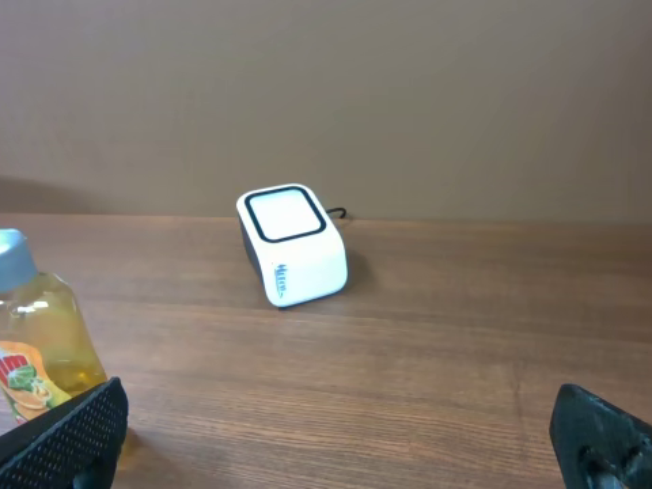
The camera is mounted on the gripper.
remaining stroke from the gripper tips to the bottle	12.9 cm
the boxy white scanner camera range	44.1 cm
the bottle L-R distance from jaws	Left: 17.5 cm
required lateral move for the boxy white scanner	Left
